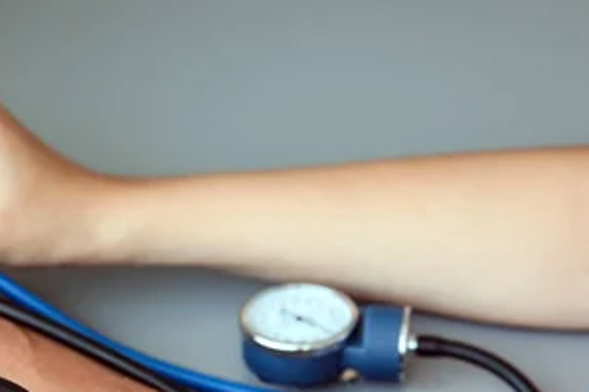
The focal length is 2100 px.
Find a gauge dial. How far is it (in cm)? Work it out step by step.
Pixel: (299, 317)
Endpoints: (242, 319), (358, 317)
Span in pixels = √((358 − 242)² + (319 − 317)²) = 116 px
True span ≈ 5.4 cm
Distance = focal length × true span / span in pixels = 2100 × 5.4 / 116 = 97.8 cm
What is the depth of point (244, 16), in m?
1.247
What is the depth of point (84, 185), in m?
1.024
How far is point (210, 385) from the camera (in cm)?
96.2
